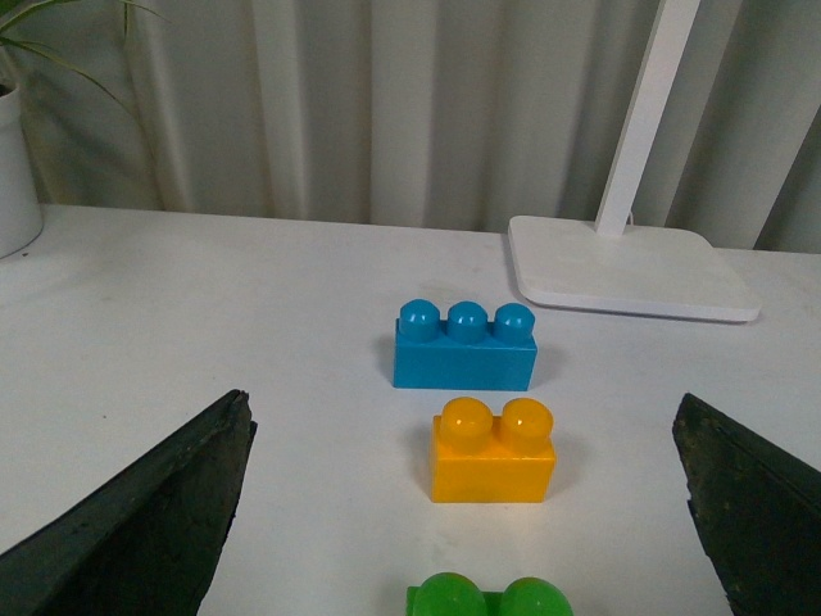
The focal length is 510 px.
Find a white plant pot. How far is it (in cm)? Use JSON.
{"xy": [21, 214], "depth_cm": 48.3}
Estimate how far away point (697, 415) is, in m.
0.093
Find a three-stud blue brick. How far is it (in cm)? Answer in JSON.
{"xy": [463, 352], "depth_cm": 34.3}
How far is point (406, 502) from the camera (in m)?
0.283
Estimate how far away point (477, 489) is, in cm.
27.9
